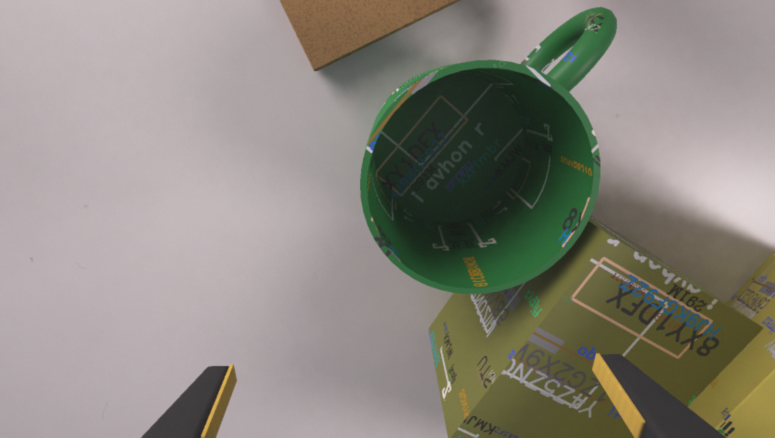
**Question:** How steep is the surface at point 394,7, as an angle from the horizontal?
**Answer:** 0°

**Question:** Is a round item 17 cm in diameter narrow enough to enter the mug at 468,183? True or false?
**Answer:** False

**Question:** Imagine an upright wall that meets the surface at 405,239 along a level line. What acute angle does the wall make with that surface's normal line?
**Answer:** 89°

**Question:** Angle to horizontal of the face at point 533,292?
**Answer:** 90°

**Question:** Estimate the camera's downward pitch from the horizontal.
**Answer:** 71°

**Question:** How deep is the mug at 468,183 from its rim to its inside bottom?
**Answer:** 7 cm

